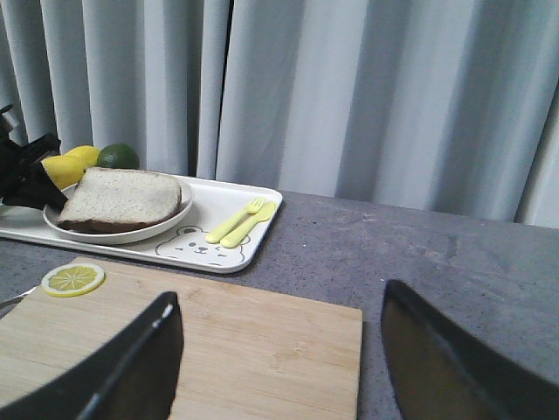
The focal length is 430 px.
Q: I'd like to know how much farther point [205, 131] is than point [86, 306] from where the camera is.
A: 356 millimetres.
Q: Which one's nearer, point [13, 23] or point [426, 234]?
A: I'd say point [426, 234].
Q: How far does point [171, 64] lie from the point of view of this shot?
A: About 735 millimetres from the camera.
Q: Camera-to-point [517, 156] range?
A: Roughly 701 millimetres.
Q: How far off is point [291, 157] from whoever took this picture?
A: Looks like 794 millimetres.
